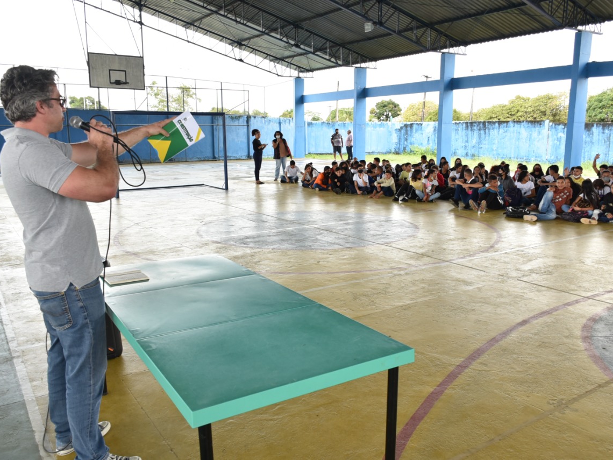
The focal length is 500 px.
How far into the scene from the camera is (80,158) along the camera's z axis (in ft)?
8.36

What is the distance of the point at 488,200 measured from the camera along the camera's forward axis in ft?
33.6

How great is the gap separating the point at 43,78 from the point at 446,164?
453 inches

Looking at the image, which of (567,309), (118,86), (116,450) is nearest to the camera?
(116,450)

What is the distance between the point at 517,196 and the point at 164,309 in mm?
8906

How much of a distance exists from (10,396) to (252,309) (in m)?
1.80

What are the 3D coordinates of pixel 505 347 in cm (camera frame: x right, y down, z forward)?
(151, 89, 376)

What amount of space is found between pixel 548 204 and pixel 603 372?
653cm

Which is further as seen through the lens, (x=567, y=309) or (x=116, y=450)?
(x=567, y=309)

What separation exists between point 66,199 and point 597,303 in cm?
462

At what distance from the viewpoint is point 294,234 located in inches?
312

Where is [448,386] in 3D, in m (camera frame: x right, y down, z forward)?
(0.92, 1.01, 3.19)

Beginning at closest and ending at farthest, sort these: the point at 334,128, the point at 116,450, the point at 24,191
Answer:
the point at 24,191
the point at 116,450
the point at 334,128

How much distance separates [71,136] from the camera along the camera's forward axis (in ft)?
78.7

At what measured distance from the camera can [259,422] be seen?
2.84 meters

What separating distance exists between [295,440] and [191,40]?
26.1 metres

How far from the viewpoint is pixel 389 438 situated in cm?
221

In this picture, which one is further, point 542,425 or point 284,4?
point 284,4

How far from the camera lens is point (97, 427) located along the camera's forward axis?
92.4 inches

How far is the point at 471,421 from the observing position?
2811mm

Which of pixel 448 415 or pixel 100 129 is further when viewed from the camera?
pixel 448 415

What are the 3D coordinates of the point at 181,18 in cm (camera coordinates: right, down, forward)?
(-612, -1036, 2442)

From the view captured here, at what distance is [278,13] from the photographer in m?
21.2
